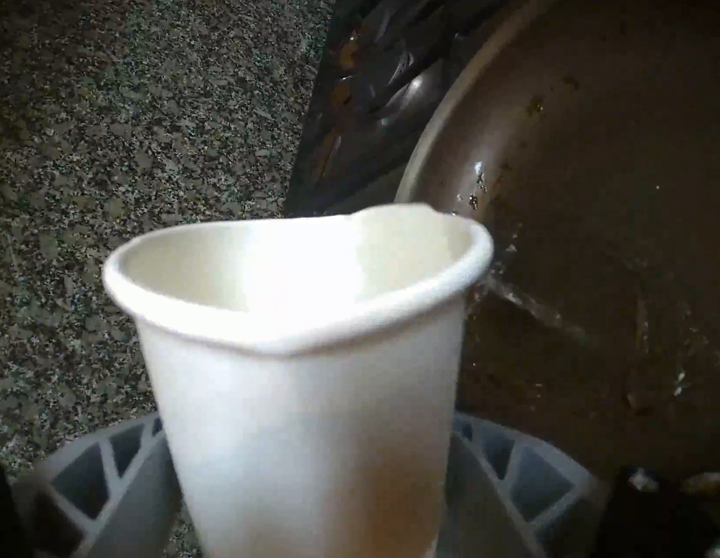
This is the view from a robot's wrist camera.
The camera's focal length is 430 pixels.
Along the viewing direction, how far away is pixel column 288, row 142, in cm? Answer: 59 centimetres
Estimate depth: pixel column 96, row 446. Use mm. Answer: 77 millimetres
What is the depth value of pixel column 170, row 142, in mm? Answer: 473 millimetres
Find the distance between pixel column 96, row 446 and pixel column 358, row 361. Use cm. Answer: 6 centimetres
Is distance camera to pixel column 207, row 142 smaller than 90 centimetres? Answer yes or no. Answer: Yes
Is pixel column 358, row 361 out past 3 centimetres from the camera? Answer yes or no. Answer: Yes
